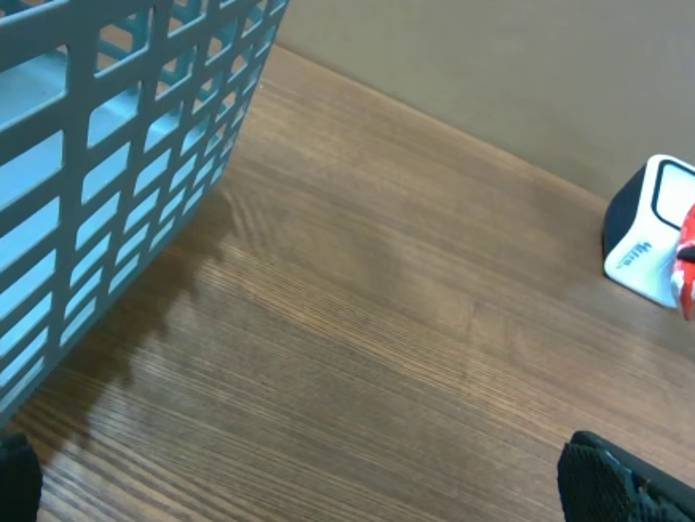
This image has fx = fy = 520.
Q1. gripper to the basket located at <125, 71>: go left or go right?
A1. Left.

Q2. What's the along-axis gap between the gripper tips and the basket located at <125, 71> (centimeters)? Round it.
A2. 8 centimeters.

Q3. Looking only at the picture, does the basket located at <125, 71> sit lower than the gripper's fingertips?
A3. No.

